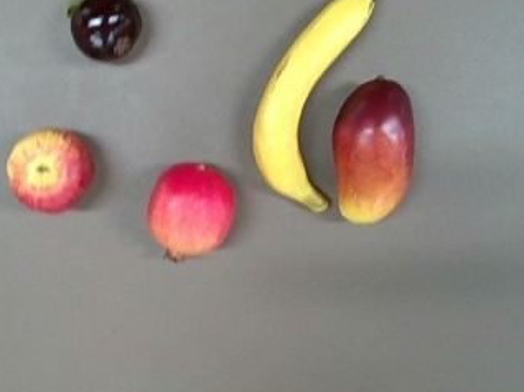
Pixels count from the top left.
What's the actual width across the apple at 50,162?
Answer:
About 73 mm, judging by the image.
Estimate depth: the banana.
Answer:
Its depth is about 524 mm.
Say how far the apple at 50,162 is from the banana at 338,22.
Answer:
Approximately 264 mm.
